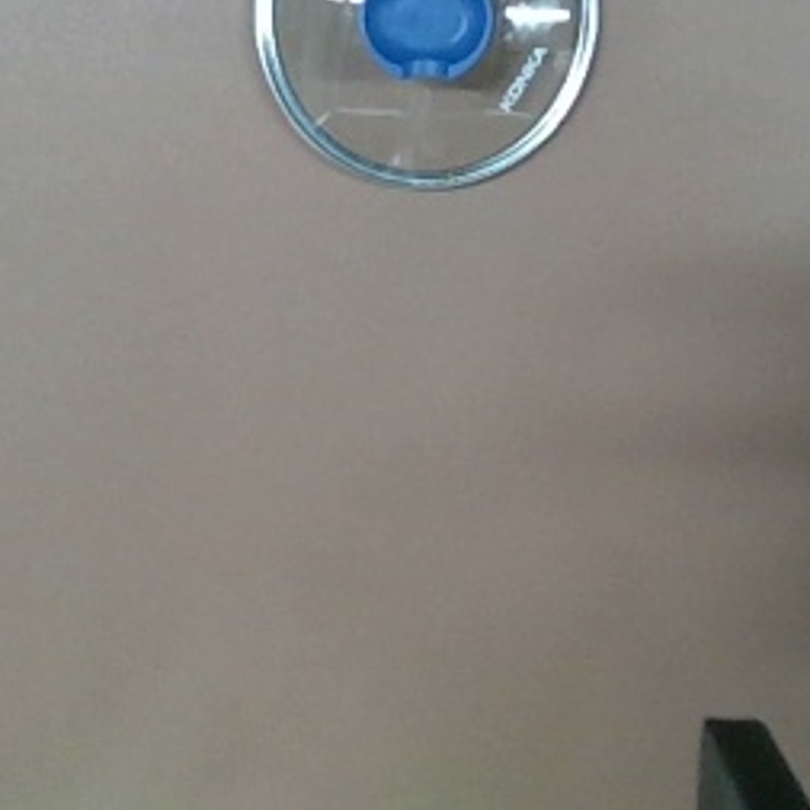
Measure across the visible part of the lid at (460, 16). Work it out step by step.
Physical size ≈ 17.2 cm
Endpoints: (257, 16), (597, 16)
Size in pixels = 597 - 257 = 340 px
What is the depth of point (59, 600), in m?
0.711
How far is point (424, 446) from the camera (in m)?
0.684
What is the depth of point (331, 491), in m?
0.691
